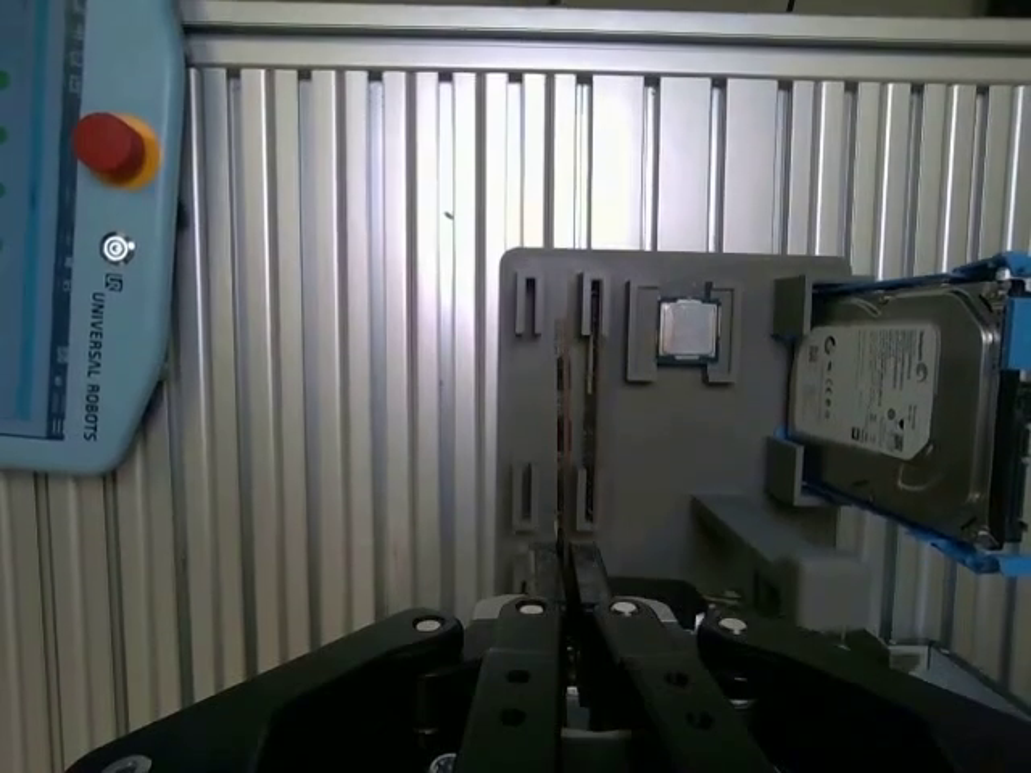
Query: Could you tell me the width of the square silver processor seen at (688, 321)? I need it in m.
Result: approximately 0.033 meters
